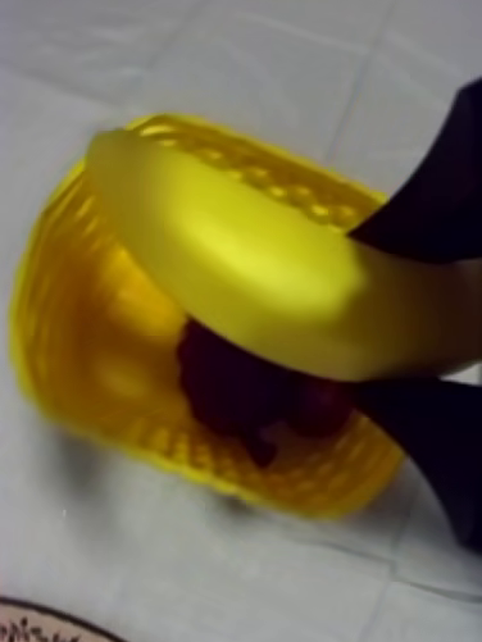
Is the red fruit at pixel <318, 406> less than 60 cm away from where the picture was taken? yes
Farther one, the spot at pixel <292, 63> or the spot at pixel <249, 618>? spot at pixel <292, 63>
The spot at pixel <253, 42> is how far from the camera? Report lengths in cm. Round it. 39
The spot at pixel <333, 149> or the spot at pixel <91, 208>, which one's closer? spot at pixel <91, 208>
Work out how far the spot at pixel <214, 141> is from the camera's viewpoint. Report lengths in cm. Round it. 27
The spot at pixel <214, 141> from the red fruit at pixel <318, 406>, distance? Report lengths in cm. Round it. 16
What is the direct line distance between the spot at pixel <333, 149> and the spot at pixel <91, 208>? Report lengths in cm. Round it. 21
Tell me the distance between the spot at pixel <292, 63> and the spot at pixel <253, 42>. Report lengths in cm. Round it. 4
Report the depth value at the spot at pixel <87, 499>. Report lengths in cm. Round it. 29
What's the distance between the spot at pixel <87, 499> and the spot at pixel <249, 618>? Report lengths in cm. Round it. 13
